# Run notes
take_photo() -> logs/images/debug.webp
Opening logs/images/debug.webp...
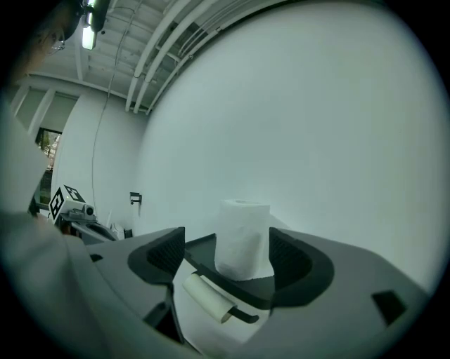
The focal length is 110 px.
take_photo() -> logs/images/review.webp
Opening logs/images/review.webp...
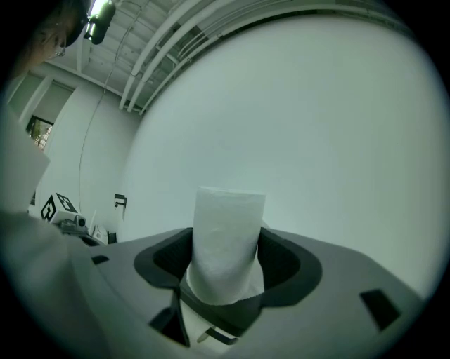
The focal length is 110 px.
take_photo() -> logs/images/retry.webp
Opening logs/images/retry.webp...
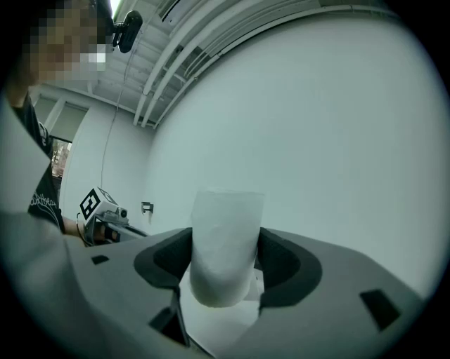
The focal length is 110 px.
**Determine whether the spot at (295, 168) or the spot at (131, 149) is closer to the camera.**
the spot at (295, 168)

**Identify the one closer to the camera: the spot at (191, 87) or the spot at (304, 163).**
the spot at (304, 163)

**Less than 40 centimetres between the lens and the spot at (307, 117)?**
yes

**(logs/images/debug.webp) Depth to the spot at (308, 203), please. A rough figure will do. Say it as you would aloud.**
thirteen centimetres

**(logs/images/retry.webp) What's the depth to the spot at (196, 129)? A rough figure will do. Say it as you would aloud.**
sixty-seven centimetres

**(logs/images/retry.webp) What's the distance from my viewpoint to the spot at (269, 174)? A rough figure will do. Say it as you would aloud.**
thirty centimetres

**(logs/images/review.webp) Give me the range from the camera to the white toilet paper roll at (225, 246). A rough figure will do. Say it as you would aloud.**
eight centimetres

